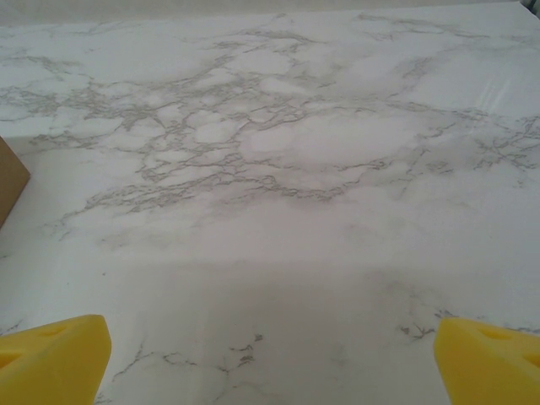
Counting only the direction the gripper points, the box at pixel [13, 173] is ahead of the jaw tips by 12.7 cm.
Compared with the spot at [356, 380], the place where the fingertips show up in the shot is higher.
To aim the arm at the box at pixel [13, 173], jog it 16.5 cm left and 0.3 cm up.
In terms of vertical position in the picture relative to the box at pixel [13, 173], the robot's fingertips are further down.
